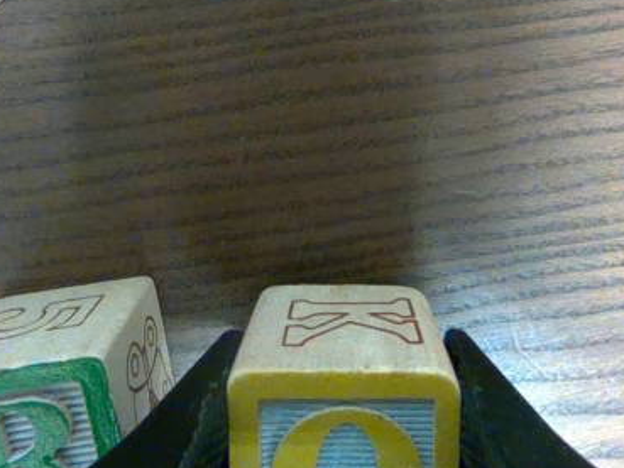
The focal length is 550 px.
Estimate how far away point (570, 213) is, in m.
0.11
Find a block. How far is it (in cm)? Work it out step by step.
Location: (342, 382)
Edge pixels: (229, 380), (455, 380)
Size in pixels = 455 - 229 = 226 px
Physical size: about 2.9 cm
Distance from the camera = focal length * physical size / size in pixels = 550 * 2.9 / 226 = 7.1 cm
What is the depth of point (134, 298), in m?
0.09
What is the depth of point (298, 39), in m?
0.10
